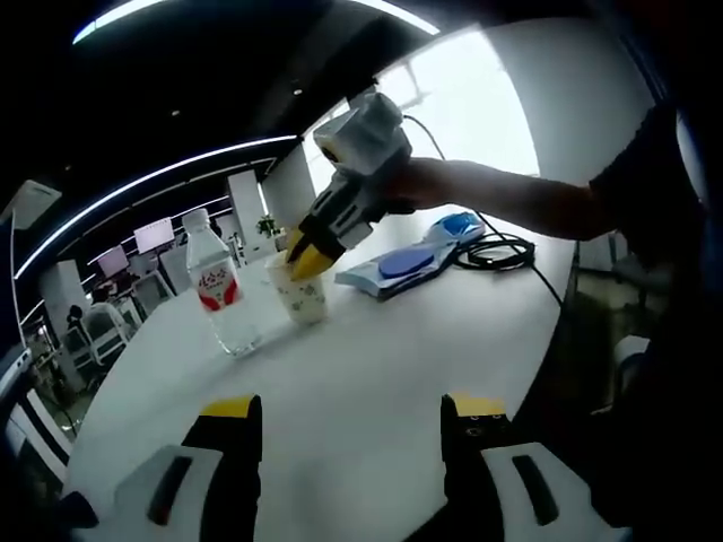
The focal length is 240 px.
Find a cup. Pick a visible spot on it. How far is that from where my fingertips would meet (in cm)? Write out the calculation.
Where the fingertips would meet: pixel (352, 379), depth ≈ 12.4 cm
Cup: pixel (302, 296), depth ≈ 27.3 cm
Ahead = object depth − fingertip depth = 27.3 − 12.4 = 14.9 cm
Right of the fingertips ≈ -6.1 cm
Down from the fingertips ≈ -3.9 cm
Straight-line distance = √(ahead² + right² + down²) = √(14.9² + (-6.1)² + (-3.9)²) = 16.6 cm
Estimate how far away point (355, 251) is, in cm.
65.9
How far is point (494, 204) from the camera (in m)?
0.214
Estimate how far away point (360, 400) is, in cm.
15.8
